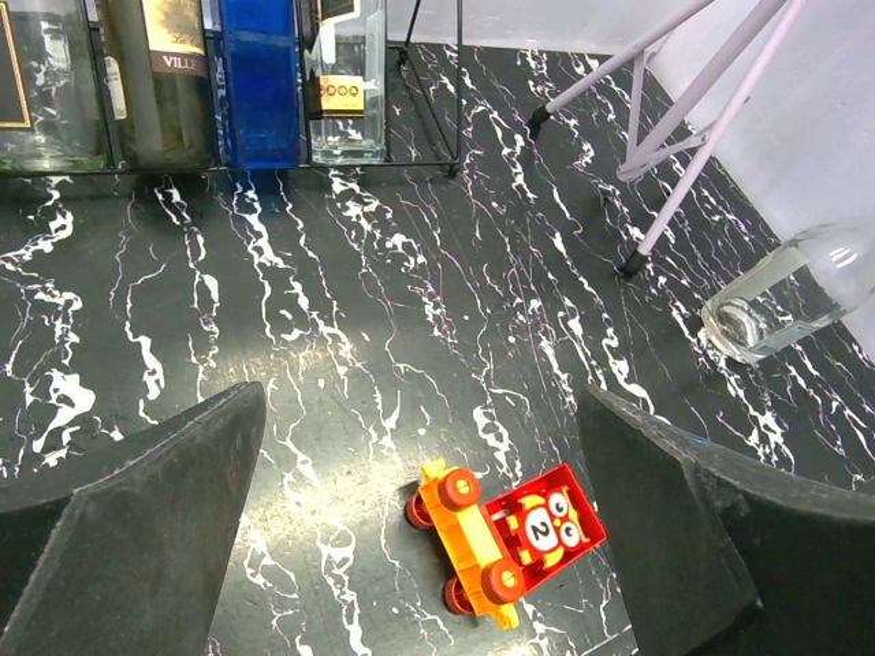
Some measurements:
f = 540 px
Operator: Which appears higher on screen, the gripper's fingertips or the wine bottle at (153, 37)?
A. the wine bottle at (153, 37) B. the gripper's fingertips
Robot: A. the wine bottle at (153, 37)
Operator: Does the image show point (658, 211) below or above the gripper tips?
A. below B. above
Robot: B. above
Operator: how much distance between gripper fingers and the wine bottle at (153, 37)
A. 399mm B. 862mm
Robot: A. 399mm
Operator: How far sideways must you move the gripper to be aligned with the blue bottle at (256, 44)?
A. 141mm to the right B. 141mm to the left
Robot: B. 141mm to the left
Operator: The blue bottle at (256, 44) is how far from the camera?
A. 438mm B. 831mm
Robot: A. 438mm
